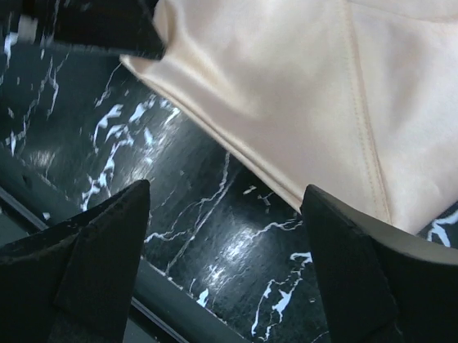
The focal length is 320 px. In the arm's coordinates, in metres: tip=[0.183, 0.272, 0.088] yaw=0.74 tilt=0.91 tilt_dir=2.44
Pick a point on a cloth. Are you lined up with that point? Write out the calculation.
Cloth: at (330, 65)
Spot straight below the gripper: (241, 181)
Error right in the image ≈ 0.060 m
Error up in the image ≈ 0.075 m
Image right, in the arm's axes = (cos(yaw), sin(yaw)) = (cos(0.74), sin(0.74)) = (0.738, 0.674)
Image up, in the arm's axes = (-sin(yaw), cos(yaw)) = (-0.674, 0.738)
Move = error right × image right + error up × image up = 0.060 × (0.738, 0.674) + 0.075 × (-0.674, 0.738) = (-0.006, 0.096) m
Target = tip + move = (0.183, 0.272) + (-0.006, 0.096) = (0.177, 0.368) m
Length of the move = √((-0.006)² + 0.096²) = 0.096 m
Lined up (within 0.02 m)? 0.096 ≥ 0.02, so no
